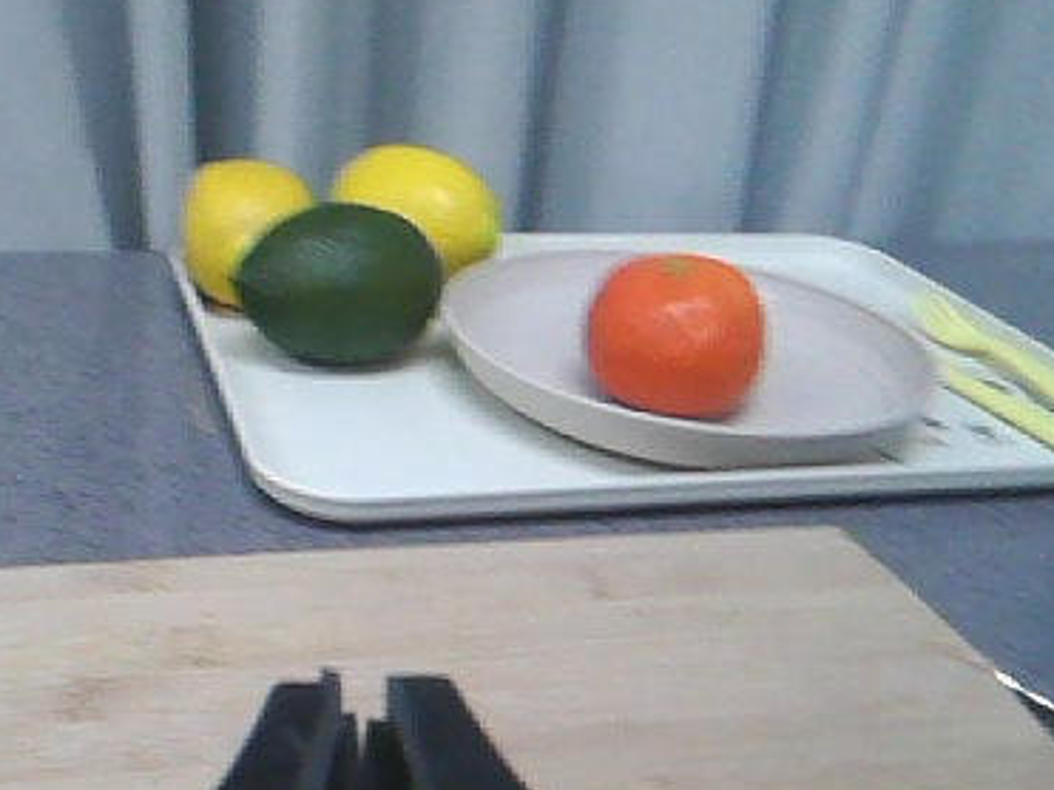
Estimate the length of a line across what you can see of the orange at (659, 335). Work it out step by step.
True size ≈ 6.6 cm
Edges: (586, 335), (762, 335)
Size in pixels = 762 − 586 = 176 px
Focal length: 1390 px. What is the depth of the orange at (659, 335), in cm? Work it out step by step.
Distance = focal length × true size / size in pixels = 1390 × 6.6 / 176 = 52.1 cm
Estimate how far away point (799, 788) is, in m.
0.339
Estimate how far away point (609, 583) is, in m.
0.419
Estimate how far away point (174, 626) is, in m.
0.378
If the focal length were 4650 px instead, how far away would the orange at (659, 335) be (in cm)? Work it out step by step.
Distance = focal length × true size / size in pixels = 4650 × 6.6 / 176 = 174.4 cm
